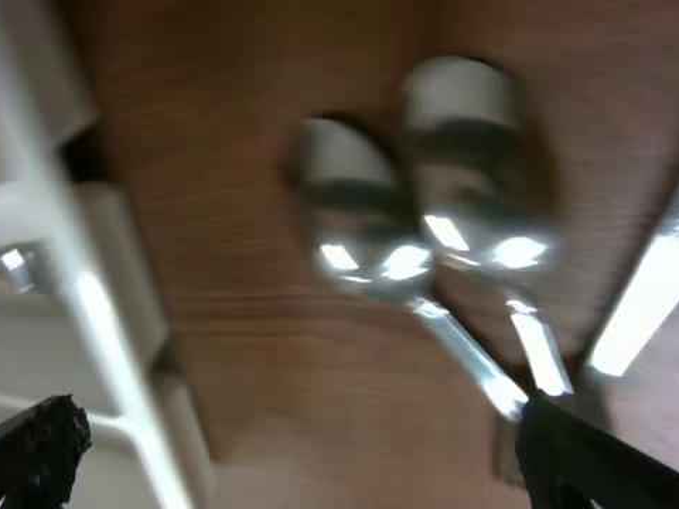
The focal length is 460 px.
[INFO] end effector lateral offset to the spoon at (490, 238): 5.6 centimetres right
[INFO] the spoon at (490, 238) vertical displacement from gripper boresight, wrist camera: 2.0 centimetres up
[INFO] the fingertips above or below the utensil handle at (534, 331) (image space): below
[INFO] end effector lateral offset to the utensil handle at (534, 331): 8.1 centimetres right
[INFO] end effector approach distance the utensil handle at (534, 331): 6.0 centimetres
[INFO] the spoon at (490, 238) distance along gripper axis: 5.0 centimetres
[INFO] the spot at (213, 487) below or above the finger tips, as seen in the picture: below
